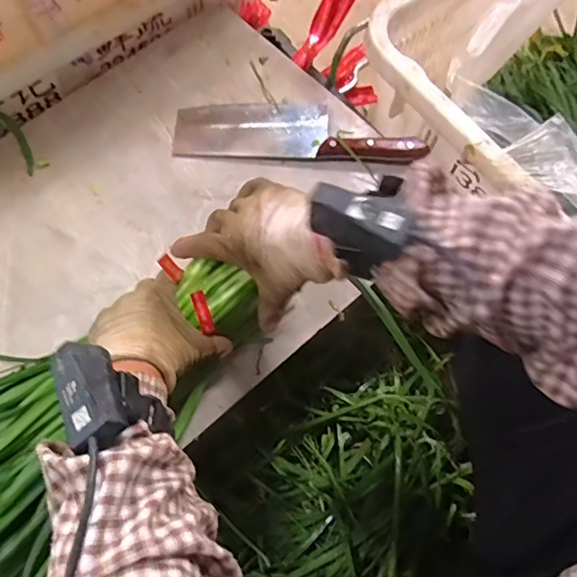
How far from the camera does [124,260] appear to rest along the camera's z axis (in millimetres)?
528

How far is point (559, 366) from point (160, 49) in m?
0.580

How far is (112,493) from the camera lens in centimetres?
25.0

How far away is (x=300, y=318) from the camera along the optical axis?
51.7 cm

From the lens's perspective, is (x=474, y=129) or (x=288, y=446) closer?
(x=474, y=129)

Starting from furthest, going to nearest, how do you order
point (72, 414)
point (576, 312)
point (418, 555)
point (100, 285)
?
point (418, 555), point (100, 285), point (576, 312), point (72, 414)

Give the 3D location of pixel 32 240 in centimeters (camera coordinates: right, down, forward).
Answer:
(-27.9, -5.2, 52.9)

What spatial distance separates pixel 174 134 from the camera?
0.594 m

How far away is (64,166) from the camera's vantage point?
569 millimetres

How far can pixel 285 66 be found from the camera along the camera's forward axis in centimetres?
64.1

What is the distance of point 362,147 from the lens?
57.1 cm

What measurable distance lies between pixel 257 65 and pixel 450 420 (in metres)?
0.502

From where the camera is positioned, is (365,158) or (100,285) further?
(365,158)

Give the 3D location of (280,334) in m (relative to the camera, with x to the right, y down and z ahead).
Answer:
(-0.009, 0.048, 0.509)

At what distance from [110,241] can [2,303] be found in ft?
0.420

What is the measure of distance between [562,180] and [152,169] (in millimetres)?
435

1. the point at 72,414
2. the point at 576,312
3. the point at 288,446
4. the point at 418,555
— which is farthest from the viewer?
the point at 288,446

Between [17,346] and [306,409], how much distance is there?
1.162ft

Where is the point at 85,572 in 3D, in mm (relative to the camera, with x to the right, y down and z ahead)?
(-96, 135, 225)

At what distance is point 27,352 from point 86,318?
6.7 centimetres

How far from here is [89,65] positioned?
63.9cm

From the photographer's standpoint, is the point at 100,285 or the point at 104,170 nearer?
the point at 100,285

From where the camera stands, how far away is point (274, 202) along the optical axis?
43.0 centimetres
